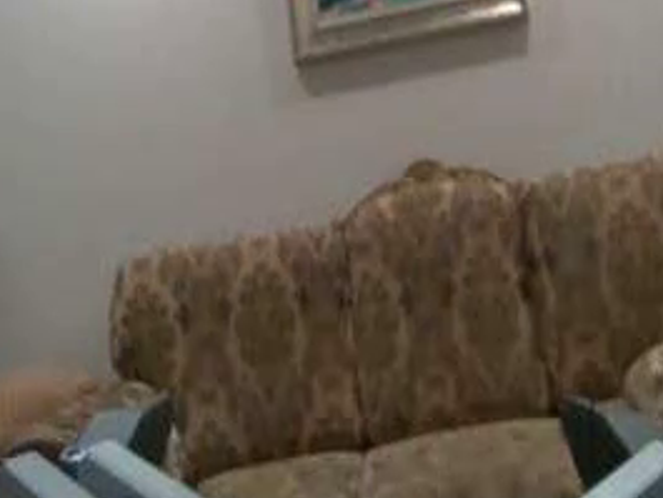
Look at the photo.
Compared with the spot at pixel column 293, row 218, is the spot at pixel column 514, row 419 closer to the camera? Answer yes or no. yes
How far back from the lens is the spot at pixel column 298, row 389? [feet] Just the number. 7.7
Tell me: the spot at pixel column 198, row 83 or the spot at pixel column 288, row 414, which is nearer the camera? spot at pixel column 288, row 414
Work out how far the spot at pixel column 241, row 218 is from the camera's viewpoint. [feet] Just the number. 8.8
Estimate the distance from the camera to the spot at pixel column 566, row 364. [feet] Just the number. 7.4
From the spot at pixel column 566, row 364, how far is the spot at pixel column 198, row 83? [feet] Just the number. 4.4
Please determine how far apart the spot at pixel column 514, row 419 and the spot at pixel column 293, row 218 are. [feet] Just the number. 2.8
